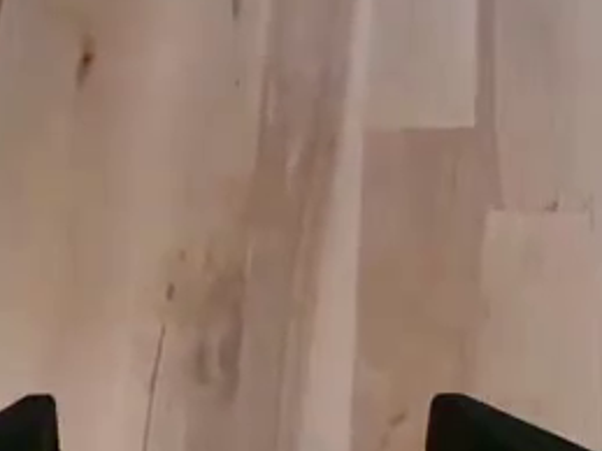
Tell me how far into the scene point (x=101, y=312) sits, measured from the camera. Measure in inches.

12.2

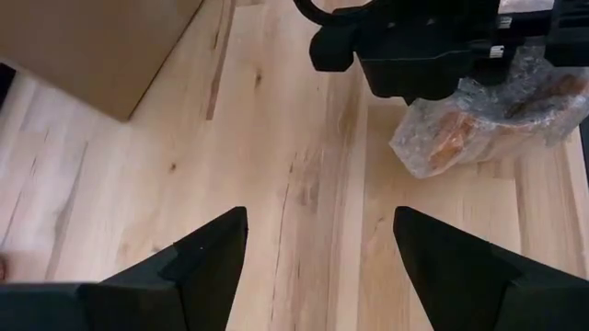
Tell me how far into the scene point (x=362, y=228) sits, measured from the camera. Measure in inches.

11.3

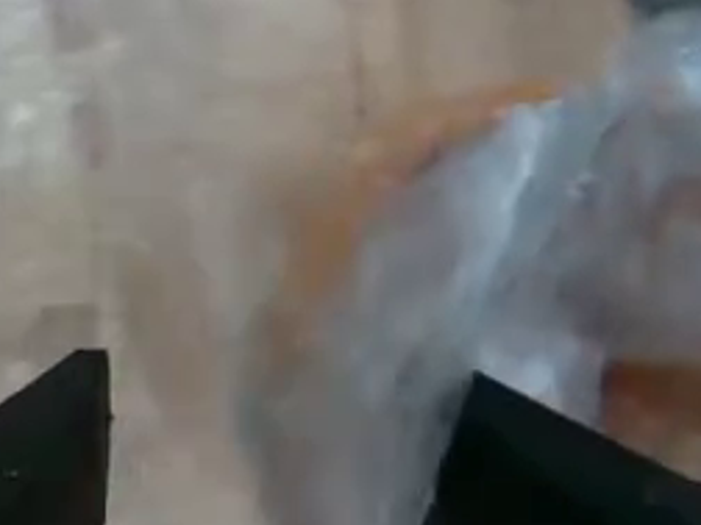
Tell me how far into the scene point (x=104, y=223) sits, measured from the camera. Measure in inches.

8.1

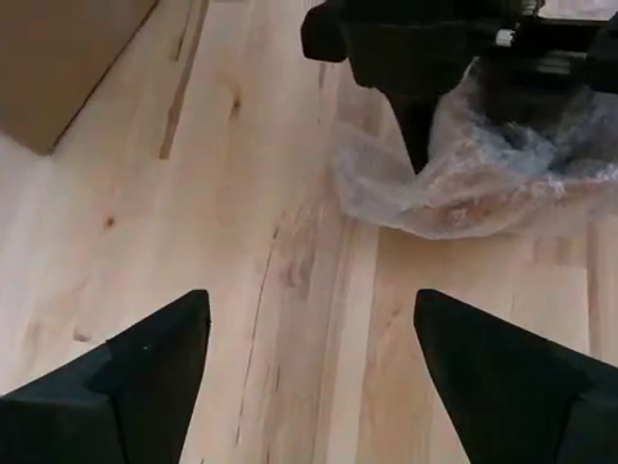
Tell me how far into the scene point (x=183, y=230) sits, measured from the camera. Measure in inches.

12.9

